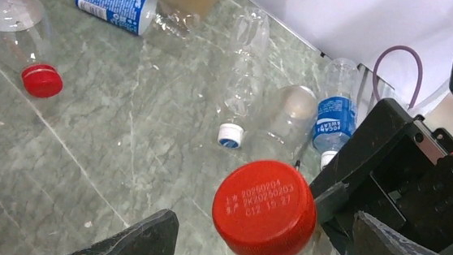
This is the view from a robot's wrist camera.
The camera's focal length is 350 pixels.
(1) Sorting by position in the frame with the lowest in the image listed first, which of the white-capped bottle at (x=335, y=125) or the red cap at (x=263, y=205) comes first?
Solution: The red cap
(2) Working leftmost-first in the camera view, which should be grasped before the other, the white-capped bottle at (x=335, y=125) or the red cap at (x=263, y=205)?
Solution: The red cap
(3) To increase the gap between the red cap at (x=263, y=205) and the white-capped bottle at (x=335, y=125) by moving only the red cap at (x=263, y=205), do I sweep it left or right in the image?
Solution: Left
